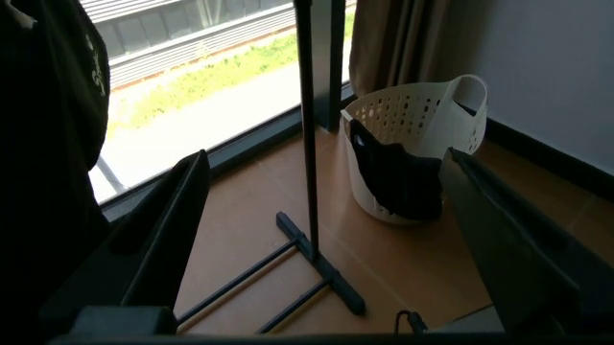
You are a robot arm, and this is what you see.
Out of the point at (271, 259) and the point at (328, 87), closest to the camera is the point at (271, 259).
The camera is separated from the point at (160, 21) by 104 cm.
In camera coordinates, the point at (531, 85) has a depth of 115 cm.
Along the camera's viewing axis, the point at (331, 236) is 104 cm out.
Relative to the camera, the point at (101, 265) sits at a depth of 12 cm.
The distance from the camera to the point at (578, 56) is 101 cm.
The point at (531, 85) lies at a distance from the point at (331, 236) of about 92 cm.
